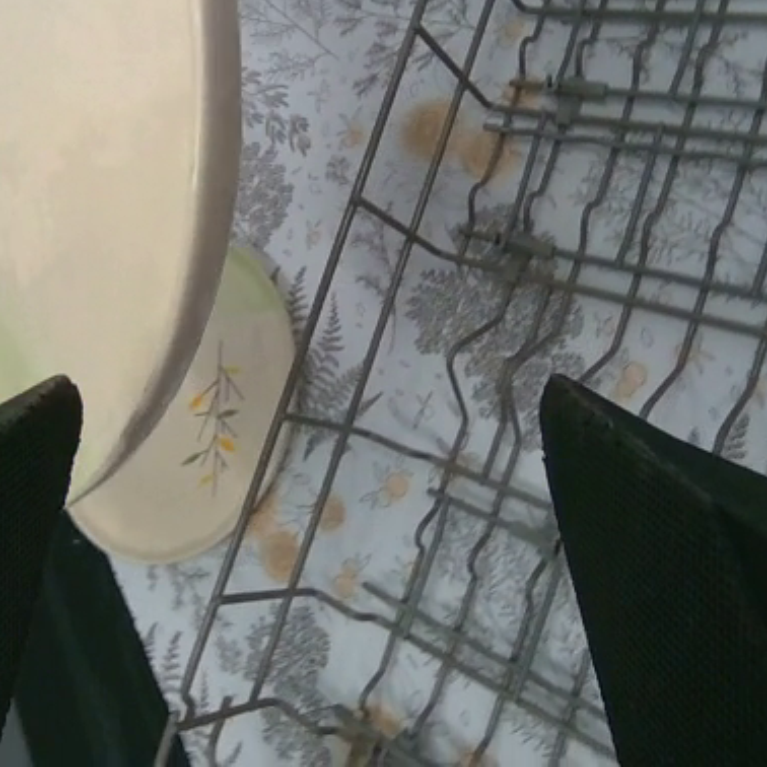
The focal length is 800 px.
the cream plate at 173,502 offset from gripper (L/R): left 8.6 cm
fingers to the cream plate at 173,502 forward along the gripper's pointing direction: 13.2 cm
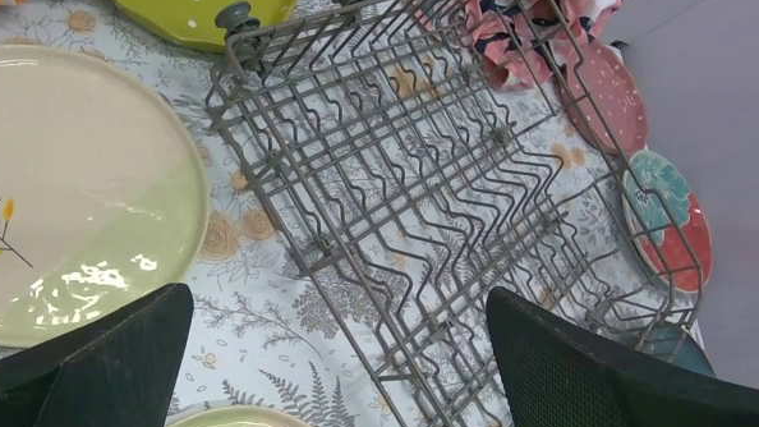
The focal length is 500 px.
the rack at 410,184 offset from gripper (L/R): right 7.2 cm
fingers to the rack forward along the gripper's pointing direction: 28.6 cm
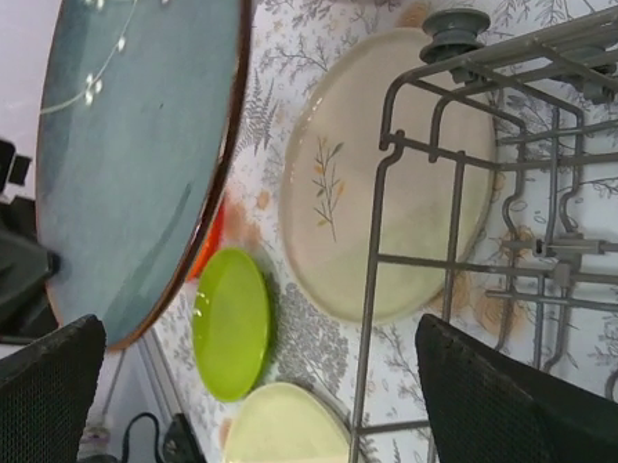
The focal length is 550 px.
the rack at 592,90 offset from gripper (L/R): right 14.3 cm
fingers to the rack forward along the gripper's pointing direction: 12.4 cm
